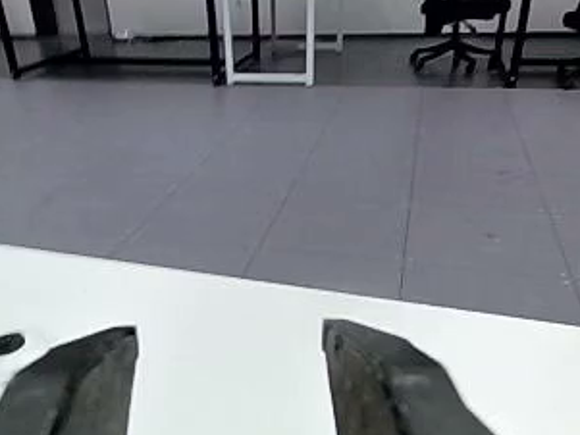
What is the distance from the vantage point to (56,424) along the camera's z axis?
62 mm

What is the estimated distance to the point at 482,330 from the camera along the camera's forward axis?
14.27 inches

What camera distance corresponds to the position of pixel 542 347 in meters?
0.350

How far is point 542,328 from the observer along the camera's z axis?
36.4 centimetres

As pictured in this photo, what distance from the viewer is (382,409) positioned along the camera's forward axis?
70mm

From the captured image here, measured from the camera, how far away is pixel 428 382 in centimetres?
7.1

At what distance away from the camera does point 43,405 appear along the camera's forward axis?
0.065m

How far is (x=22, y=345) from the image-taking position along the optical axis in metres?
0.350
